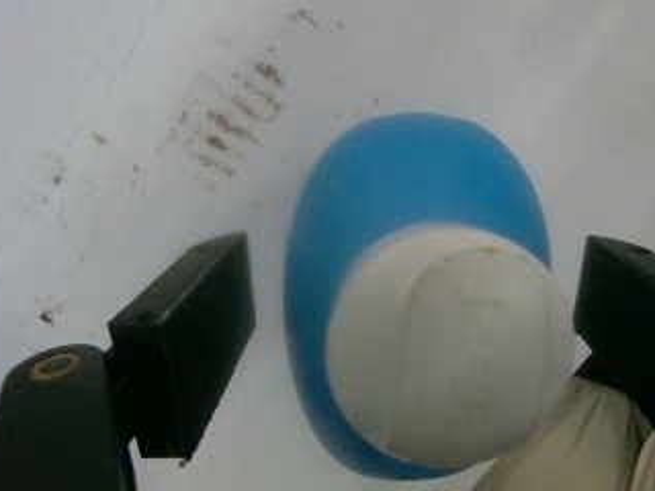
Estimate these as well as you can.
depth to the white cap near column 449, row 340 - 4.7 cm
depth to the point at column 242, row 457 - 26.6 cm
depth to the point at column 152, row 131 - 24.0 cm
